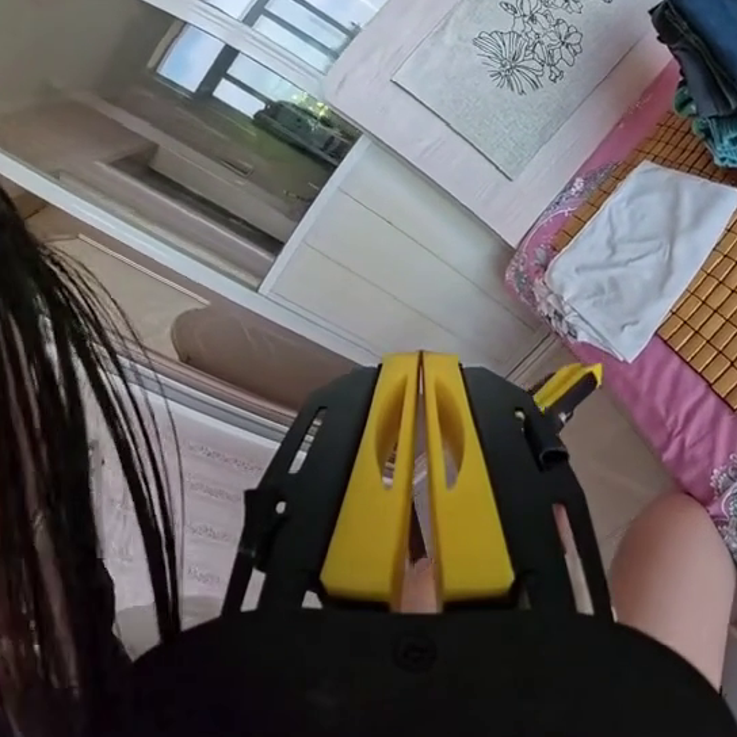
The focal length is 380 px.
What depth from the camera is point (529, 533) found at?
0.06 metres

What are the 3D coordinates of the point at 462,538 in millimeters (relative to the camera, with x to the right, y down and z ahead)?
(17, 31, 65)

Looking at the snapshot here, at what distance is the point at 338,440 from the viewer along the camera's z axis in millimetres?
86

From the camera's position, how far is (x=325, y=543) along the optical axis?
6.7 centimetres

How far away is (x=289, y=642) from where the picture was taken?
0.05m

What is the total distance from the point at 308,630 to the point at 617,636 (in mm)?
46

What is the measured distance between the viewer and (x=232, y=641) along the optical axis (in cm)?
4.8

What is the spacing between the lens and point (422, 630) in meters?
0.05

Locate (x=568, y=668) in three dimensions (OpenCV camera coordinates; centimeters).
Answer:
(2.6, 4.3, 3.9)

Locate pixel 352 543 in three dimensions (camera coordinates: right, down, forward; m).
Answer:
(-0.003, 0.033, 0.067)

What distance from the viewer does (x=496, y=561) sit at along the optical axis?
0.06 meters

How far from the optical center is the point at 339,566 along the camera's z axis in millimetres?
64

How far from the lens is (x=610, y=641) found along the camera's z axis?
0.132ft
